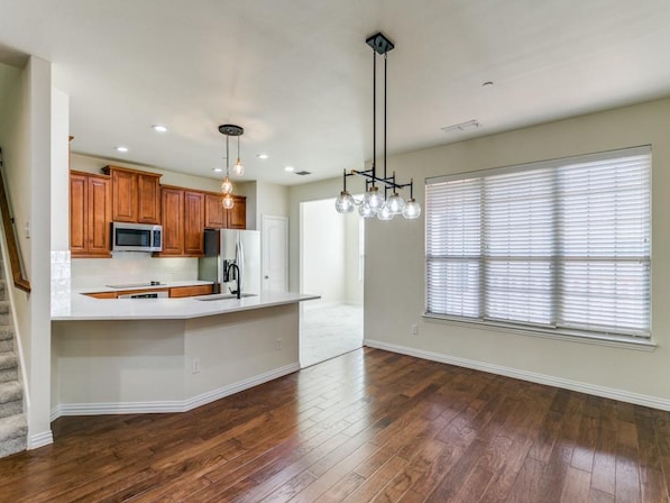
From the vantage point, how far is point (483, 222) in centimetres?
430

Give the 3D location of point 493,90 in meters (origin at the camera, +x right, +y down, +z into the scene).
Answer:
(1.33, -1.35, 3.06)

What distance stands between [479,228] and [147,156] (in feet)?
15.0

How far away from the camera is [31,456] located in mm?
2317

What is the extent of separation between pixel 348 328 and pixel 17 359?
479 cm

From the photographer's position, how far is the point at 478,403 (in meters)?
3.31

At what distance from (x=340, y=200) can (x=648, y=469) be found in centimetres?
269

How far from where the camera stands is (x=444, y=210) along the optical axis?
4.61 metres

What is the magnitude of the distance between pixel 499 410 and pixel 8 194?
4729 millimetres

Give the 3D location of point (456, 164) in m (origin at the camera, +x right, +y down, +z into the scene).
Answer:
(1.48, -1.06, 4.45)

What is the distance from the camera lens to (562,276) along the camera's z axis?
3.77 meters

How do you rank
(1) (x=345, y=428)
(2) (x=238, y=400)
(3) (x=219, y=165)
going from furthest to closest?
(3) (x=219, y=165), (2) (x=238, y=400), (1) (x=345, y=428)

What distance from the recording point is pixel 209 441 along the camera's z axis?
2.56 metres

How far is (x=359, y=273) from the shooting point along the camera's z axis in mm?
9595

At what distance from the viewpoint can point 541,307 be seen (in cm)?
389

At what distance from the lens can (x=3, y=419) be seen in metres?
2.44

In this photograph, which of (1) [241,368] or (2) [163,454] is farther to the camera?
(1) [241,368]

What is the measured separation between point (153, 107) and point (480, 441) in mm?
3968

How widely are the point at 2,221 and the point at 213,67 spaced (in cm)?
229

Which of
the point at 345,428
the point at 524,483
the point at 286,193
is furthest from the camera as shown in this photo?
the point at 286,193

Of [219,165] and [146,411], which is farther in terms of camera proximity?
[219,165]

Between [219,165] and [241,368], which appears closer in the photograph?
[241,368]

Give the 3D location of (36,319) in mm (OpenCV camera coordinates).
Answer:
(-2107, 480, 2462)
